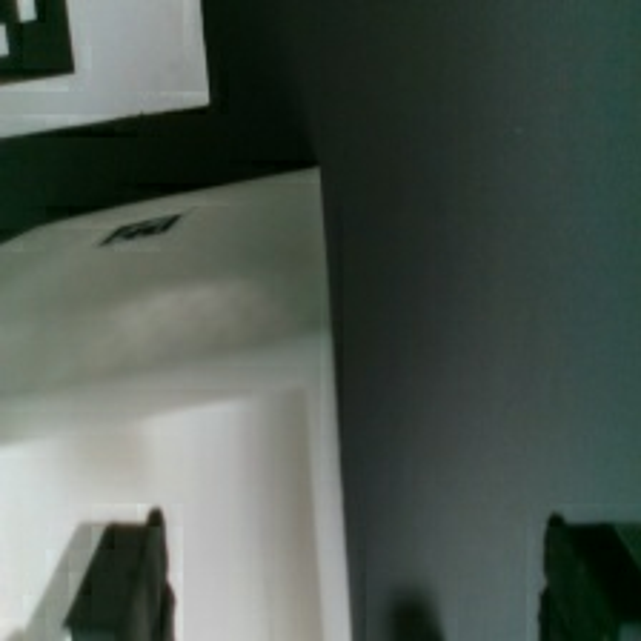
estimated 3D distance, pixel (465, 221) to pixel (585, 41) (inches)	2
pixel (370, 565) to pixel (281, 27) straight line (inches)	5
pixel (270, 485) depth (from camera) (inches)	8
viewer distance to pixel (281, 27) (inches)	7
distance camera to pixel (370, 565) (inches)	8
